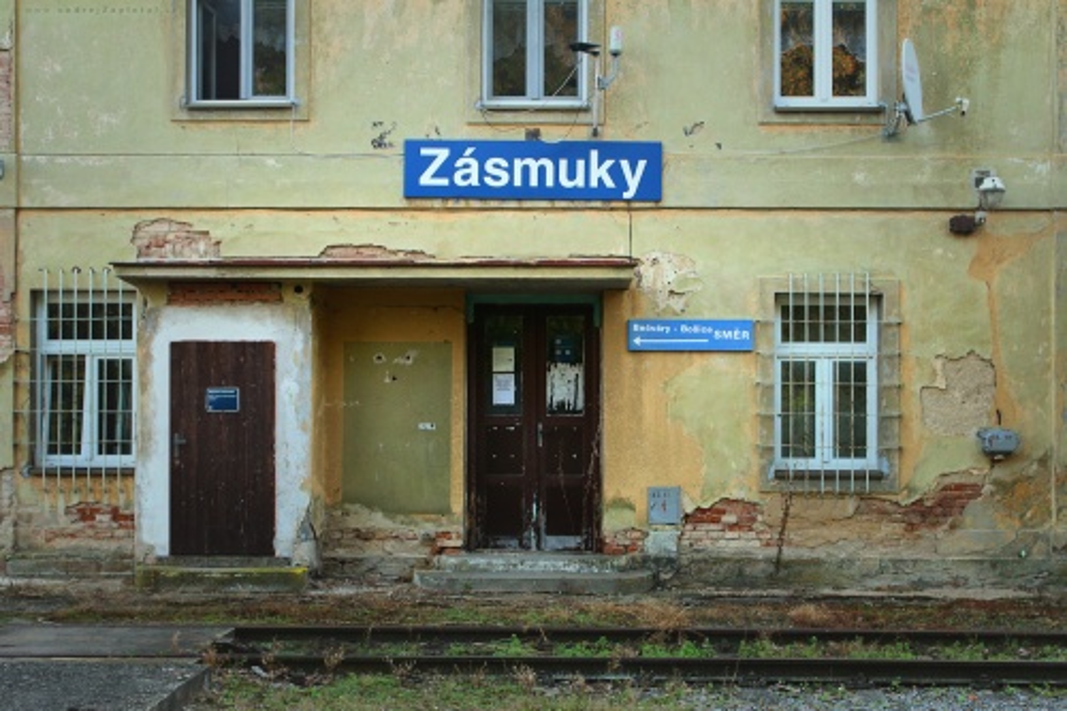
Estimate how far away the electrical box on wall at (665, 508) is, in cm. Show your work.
Edge pixels: (665, 486), (665, 525)
True span ≈ 34.4 cm
Span in the image = 525 − 486 = 39 px
Focal length ≈ 1480 px
Distance from the camera = focal length × true span / span in the image = 1480 × 34.4 / 39 = 1305.4 cm
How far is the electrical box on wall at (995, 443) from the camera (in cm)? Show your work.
Edge pixels: (977, 440), (1019, 440)
True span ≈ 36.8 cm
Span in the image = 1019 − 977 = 42 px
Distance from the camera = focal length × true span / span in the image = 1480 × 36.8 / 42 = 1296.8 cm
